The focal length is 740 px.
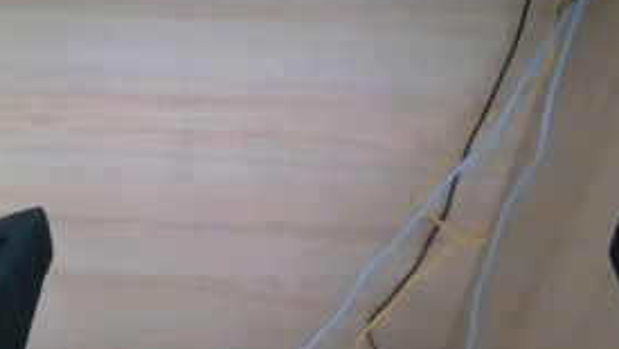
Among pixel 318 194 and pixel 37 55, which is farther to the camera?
pixel 318 194

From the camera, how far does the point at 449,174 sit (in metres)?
0.91

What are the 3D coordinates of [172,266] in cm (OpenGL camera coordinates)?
(-18.8, -12.9, -99.6)

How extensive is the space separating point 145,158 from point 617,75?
0.52 meters

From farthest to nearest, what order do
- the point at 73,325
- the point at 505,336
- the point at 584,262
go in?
the point at 73,325 > the point at 505,336 > the point at 584,262

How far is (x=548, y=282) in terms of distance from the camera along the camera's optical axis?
0.79m

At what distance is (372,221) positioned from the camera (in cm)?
96.0

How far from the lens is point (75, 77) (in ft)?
2.64

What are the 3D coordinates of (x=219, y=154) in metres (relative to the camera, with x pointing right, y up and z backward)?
(-0.107, 0.020, -0.881)

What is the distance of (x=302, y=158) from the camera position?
2.925 ft

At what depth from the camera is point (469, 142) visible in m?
0.88

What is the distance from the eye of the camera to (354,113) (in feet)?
2.80

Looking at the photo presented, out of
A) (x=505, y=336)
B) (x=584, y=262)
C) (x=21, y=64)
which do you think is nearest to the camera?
(x=584, y=262)

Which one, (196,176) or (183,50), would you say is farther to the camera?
(196,176)

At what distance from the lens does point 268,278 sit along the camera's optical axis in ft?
3.34

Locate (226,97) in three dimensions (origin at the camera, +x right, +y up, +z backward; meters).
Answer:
(-0.093, 0.081, -0.832)

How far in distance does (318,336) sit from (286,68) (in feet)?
1.51

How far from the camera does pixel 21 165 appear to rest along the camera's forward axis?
876 mm

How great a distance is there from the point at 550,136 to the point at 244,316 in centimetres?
50.5

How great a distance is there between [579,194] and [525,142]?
0.443 ft

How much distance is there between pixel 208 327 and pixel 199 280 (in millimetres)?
104

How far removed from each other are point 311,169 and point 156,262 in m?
0.26

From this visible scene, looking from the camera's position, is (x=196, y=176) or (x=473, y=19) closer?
(x=473, y=19)
